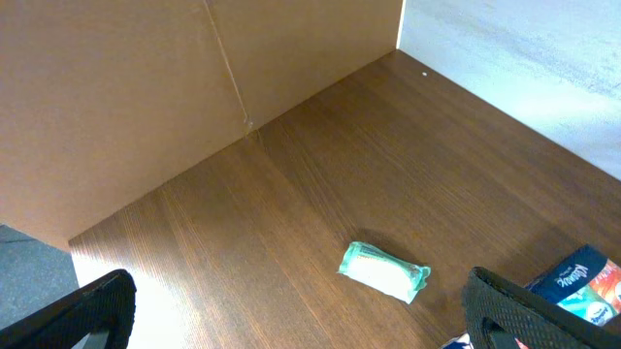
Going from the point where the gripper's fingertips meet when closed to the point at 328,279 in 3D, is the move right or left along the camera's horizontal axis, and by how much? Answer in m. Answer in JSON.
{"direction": "right", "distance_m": 0.026}

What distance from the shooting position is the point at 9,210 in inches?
18.22

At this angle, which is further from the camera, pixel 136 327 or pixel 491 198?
pixel 491 198

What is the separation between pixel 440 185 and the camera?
0.547 metres

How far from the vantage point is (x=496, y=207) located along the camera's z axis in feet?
1.681

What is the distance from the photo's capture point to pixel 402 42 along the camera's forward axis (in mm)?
761

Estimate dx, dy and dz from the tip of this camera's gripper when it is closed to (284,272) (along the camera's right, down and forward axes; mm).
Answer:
(-41, 117, 393)

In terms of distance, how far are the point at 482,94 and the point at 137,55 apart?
63.6cm

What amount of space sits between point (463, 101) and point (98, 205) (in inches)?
28.81

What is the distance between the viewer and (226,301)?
471 mm

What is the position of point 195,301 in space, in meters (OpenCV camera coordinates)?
(-0.177, 0.191, 0.477)

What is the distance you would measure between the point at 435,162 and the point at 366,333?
12.57 inches

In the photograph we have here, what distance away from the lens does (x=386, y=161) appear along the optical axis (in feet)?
1.929

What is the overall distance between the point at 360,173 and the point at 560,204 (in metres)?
0.327

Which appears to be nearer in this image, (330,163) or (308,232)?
(308,232)

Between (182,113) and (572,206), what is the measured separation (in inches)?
25.96

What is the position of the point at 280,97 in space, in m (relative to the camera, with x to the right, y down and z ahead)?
(-0.064, -0.161, 0.652)

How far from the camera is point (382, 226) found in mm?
515

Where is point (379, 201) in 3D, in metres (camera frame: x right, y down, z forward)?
(0.117, 0.044, 0.542)

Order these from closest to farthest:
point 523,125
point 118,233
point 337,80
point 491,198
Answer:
point 491,198, point 118,233, point 523,125, point 337,80

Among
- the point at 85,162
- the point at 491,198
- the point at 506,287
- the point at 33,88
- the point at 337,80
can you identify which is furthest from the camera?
the point at 337,80

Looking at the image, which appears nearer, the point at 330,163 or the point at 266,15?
the point at 266,15

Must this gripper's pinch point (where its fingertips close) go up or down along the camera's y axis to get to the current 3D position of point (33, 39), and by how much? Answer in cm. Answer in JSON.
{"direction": "up", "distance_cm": 18.8}

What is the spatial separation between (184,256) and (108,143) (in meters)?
0.216

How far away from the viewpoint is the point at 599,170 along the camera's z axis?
53.2 centimetres

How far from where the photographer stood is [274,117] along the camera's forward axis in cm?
67.9

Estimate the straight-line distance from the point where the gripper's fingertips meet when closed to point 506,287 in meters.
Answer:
0.053
